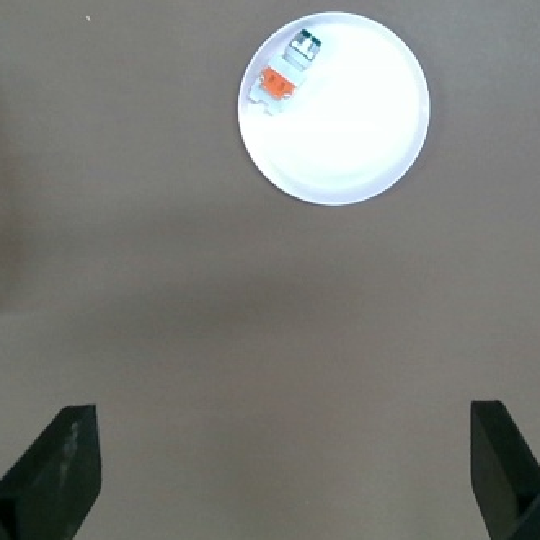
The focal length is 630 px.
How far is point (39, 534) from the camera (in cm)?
12.0
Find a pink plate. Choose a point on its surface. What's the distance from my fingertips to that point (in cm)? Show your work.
Where the fingertips would meet: at (285, 415), depth ≈ 16.4 cm
Pink plate: at (349, 141), depth ≈ 62.7 cm
Ahead = object depth - fingertip depth = 62.7 - 16.4 = 46.3 cm
Right of the fingertips ≈ 3.4 cm
Down from the fingertips ≈ -10.3 cm
Total distance = √(ahead² + right² + down²) = √(46.3² + 3.4² + (-10.3)²) = 47.6 cm
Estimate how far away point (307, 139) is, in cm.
62.8
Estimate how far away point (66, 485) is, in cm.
13.0
